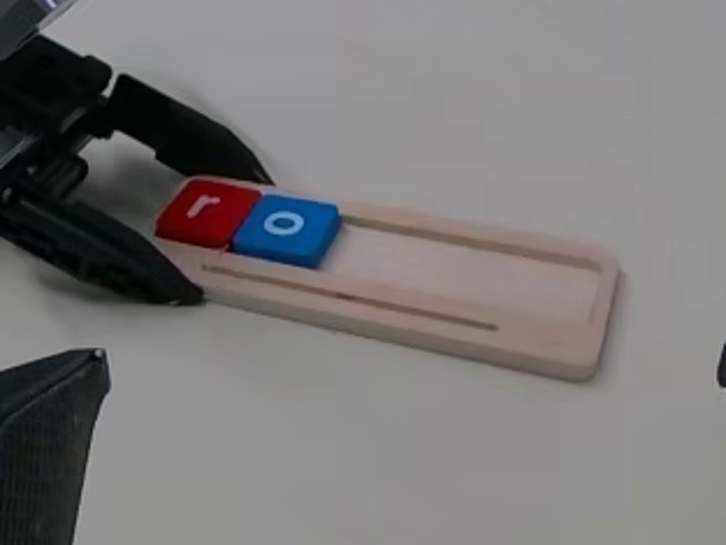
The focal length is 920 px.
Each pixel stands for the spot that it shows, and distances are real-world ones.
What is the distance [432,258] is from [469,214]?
3.1cm

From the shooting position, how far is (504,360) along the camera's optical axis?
0.294 m

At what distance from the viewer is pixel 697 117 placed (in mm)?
401

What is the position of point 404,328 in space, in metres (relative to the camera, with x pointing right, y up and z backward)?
(0.013, -0.018, -0.299)

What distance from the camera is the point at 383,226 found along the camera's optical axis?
34.2 centimetres

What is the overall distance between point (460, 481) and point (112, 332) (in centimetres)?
12.8

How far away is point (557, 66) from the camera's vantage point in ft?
1.426

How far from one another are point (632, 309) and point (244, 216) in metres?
0.140

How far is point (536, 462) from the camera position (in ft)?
0.867

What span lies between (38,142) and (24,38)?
39mm

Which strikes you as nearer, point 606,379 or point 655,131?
point 606,379

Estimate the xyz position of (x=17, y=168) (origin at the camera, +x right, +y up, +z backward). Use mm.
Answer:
(-118, 36, -307)

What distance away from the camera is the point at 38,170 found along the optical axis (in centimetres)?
31.3

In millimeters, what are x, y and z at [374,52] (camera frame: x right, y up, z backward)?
(5, 107, -446)

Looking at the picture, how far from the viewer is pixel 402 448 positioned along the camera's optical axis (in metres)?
0.268

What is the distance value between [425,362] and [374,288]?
0.117 ft

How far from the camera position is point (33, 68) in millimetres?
325

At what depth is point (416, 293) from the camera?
315 mm

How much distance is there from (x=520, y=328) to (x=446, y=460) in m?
0.058
